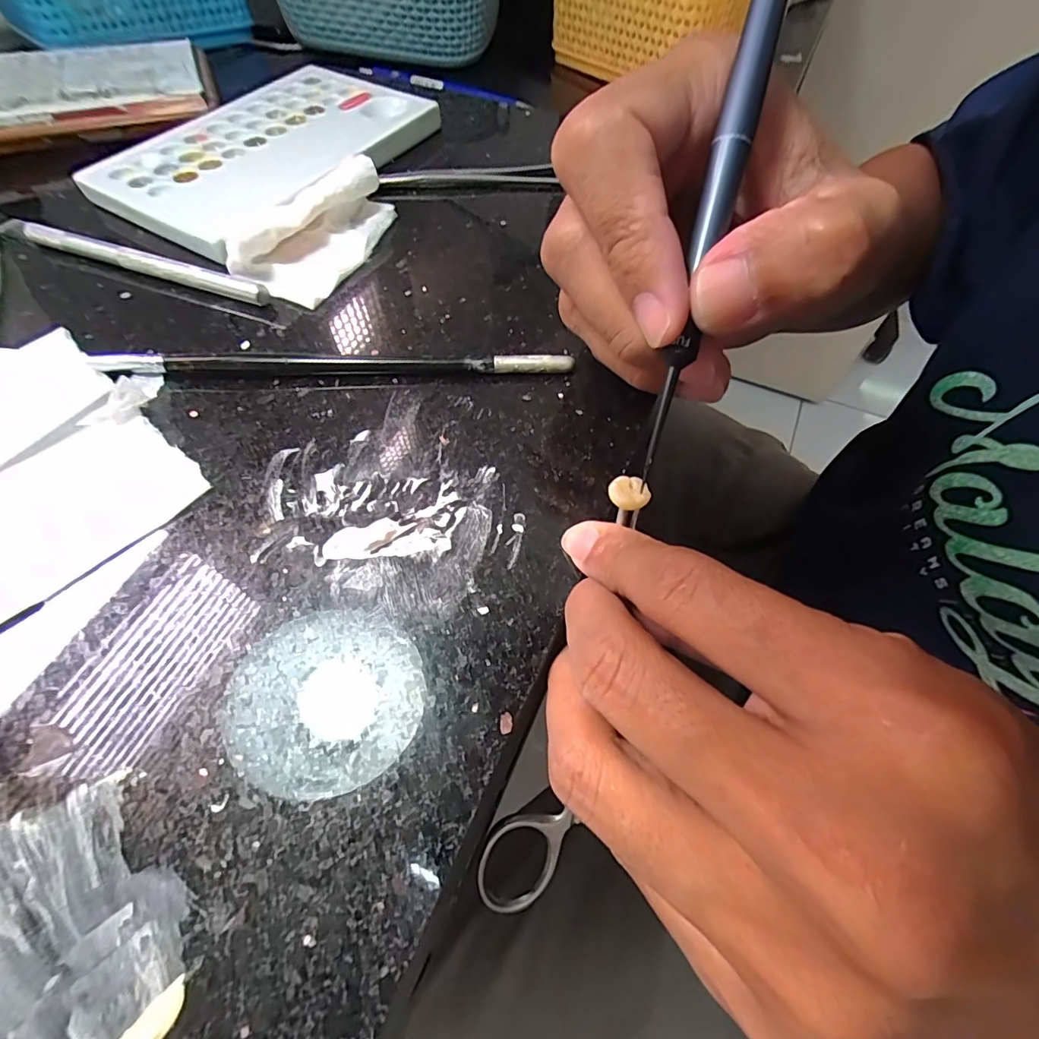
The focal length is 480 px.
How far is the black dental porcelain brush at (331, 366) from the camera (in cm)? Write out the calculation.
Edge pixels: (88, 363), (576, 363)
Real size parallel to the image plane ≈ 17.1 cm
Size in the image = 576 − 88 = 488 px
Depth = focal length × real size ÷ size in the image = 480 × 17.1 ÷ 488 = 16.8 cm
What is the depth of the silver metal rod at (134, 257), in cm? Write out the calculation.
Edge pixels: (0, 224), (270, 298)
Real size parallel to the image plane ≈ 11.4 cm
Size in the image = √((270 − 0)² + (298 − 224)²) = 280 px
Depth = focal length × real size ÷ size in the image = 480 × 11.4 ÷ 280 = 19.5 cm
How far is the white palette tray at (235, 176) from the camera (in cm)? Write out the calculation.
Edge pixels: (75, 181), (440, 118)
Real size parallel to the image plane ≈ 18.4 cm
Size in the image = √((440 − 75)² + (181 − 118)²) = 370 px
Depth = focal length × real size ÷ size in the image = 480 × 18.4 ÷ 370 = 23.9 cm
